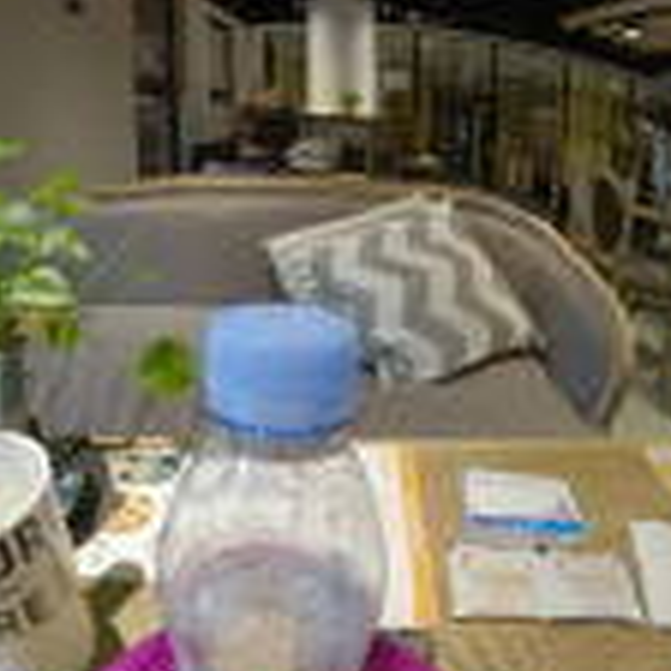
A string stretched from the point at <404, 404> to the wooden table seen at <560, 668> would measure seventy-five centimetres.
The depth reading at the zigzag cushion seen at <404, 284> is one hundred nine centimetres.
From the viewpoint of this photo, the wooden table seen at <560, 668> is twenty-five centimetres away.
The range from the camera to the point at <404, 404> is one hundred centimetres.
